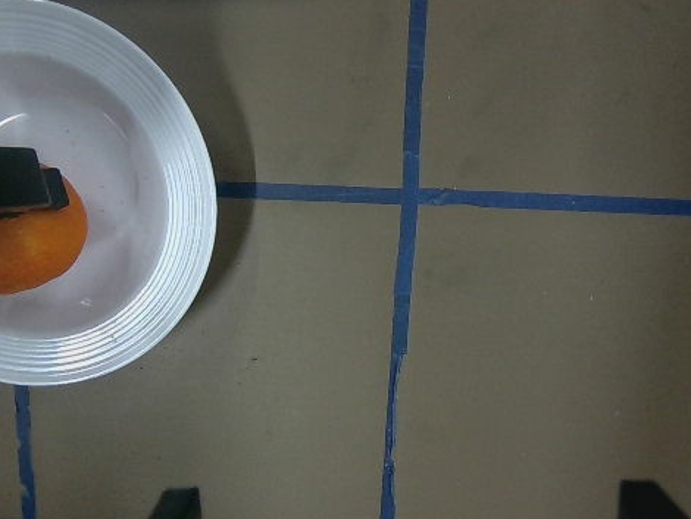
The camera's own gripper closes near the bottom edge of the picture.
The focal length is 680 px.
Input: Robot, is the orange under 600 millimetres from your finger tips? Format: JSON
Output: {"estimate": true}
